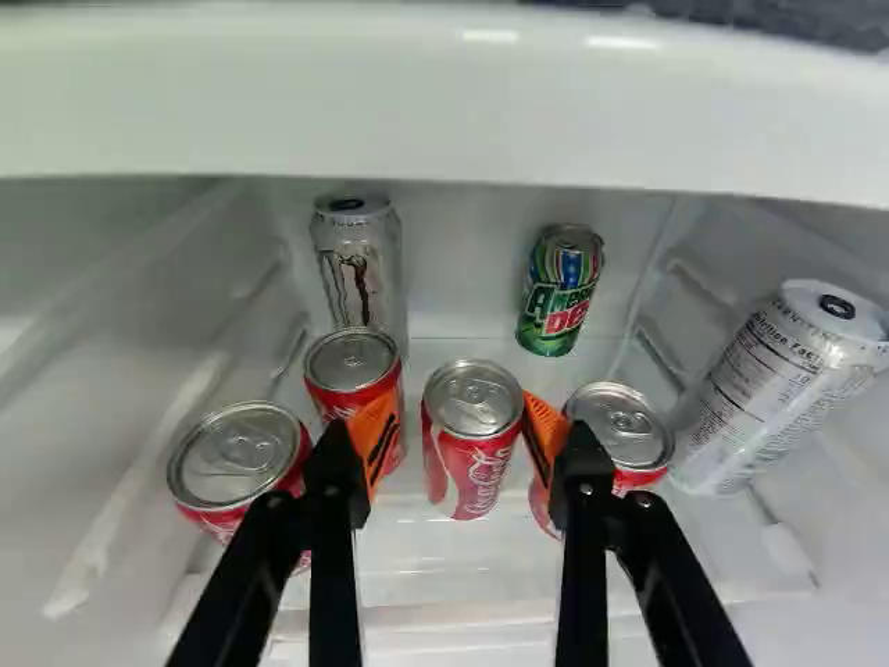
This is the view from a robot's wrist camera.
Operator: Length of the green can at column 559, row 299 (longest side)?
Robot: 5.0 inches
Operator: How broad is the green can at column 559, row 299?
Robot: 2.4 inches
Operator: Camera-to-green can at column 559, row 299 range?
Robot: 11.8 inches
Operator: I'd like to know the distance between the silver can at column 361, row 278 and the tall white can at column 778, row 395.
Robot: 10.4 inches
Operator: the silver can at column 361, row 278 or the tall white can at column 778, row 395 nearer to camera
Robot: the tall white can
